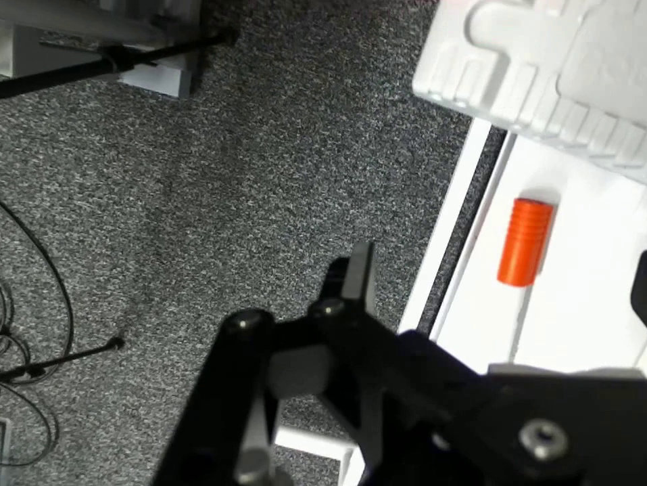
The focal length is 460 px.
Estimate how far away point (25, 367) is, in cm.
75.2
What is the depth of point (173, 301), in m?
0.979
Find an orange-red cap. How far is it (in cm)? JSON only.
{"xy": [531, 212], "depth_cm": 22.0}
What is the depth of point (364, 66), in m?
0.841
